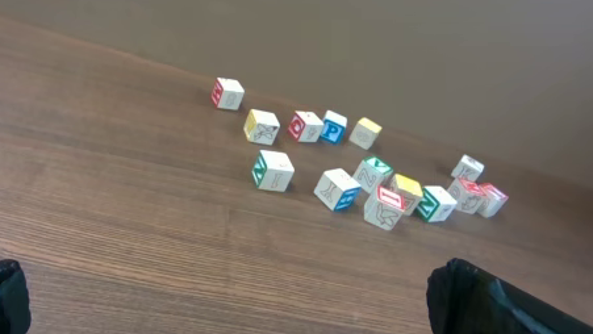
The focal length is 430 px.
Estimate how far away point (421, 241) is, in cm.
44.6
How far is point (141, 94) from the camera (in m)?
0.517
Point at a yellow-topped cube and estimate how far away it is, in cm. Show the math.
Position in the image: (409, 188)
Edges: (400, 174), (415, 205)
Span in pixels = sqrt((415 - 400)^2 + (205 - 174)^2) = 34 px
Actual span ≈ 3.7 cm
Depth = focal length * actual span / span in pixels = 430 * 3.7 / 34 = 46.8 cm
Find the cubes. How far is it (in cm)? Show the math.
Position in the image: (337, 188)
Edges: (322, 174), (351, 204)
Span in pixels = sqrt((351 - 322)^2 + (204 - 174)^2) = 42 px
Actual span ≈ 4.4 cm
Depth = focal length * actual span / span in pixels = 430 * 4.4 / 42 = 45.0 cm
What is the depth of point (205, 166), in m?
0.434
